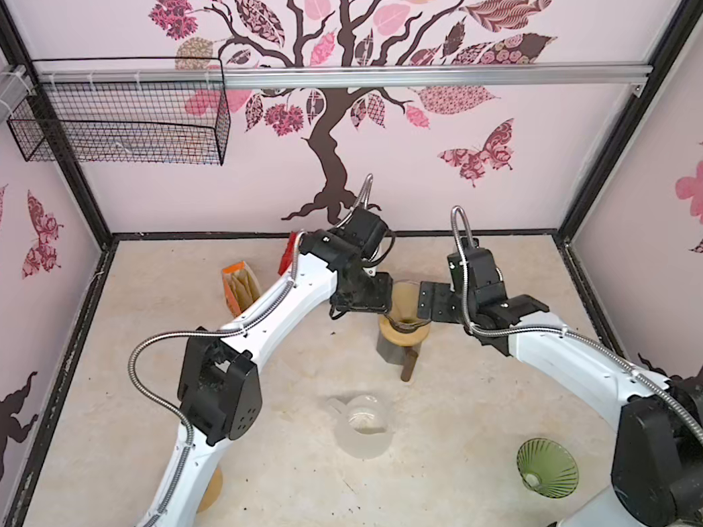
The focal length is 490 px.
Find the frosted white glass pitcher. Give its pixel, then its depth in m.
(363, 428), 0.916 m
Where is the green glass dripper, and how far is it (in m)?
(546, 467), 0.844 m
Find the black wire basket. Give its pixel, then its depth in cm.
(178, 104), 95.4 cm
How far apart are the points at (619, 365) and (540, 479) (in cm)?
42.3
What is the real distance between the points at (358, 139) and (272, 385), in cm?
56.6
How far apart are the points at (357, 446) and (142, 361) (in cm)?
48.5
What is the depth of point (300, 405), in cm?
94.4
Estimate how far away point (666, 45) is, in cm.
89.1
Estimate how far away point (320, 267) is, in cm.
65.5
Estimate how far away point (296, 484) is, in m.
0.85
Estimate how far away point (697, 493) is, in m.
0.46
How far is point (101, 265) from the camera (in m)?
1.23
